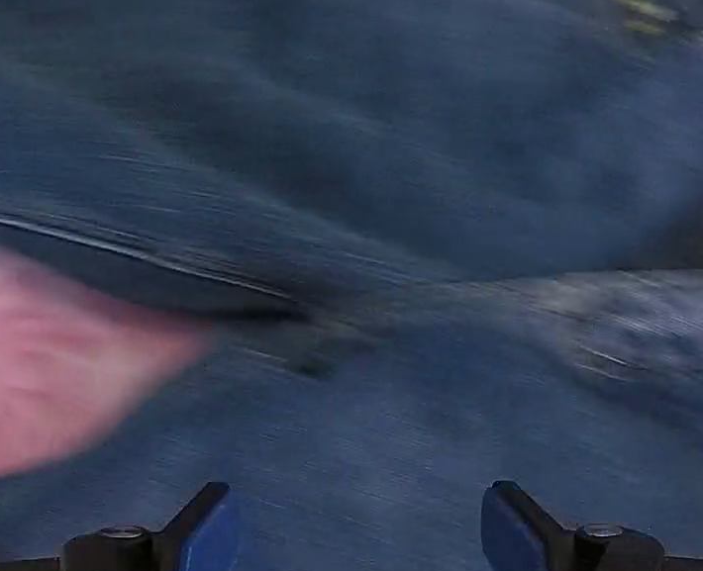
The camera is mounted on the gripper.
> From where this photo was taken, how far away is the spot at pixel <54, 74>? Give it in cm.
34.0cm
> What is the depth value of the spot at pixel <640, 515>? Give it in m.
0.210m
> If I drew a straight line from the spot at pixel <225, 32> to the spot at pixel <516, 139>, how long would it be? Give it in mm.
150mm
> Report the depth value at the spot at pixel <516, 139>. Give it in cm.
29.4cm
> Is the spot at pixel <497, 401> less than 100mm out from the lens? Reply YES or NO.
NO
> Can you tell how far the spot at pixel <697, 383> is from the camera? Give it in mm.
234mm
